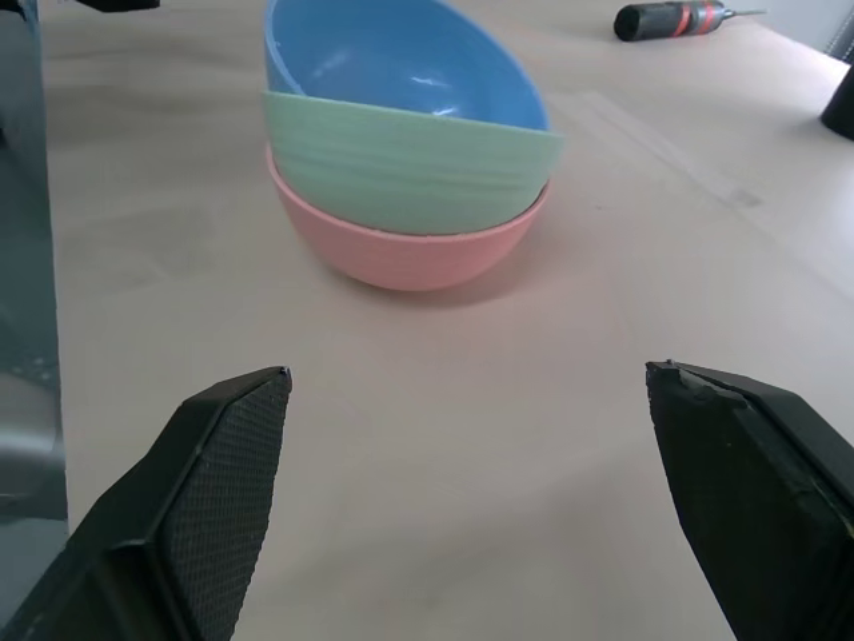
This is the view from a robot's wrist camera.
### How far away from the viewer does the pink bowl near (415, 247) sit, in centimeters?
20.6 cm

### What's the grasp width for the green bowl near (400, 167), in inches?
1.8 in

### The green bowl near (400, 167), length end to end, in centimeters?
10.7 cm

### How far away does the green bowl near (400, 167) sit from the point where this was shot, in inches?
7.3 in

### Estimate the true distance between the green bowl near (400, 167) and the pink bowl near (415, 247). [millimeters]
33 mm

